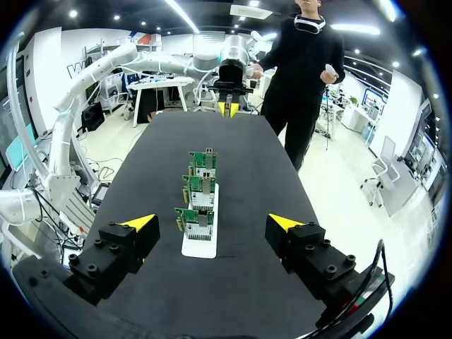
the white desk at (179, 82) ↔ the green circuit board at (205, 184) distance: 2028 mm
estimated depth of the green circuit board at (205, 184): 287 mm
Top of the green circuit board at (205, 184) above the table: 148 mm
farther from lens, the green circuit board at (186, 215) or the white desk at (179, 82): the white desk
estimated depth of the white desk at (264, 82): 3468 mm
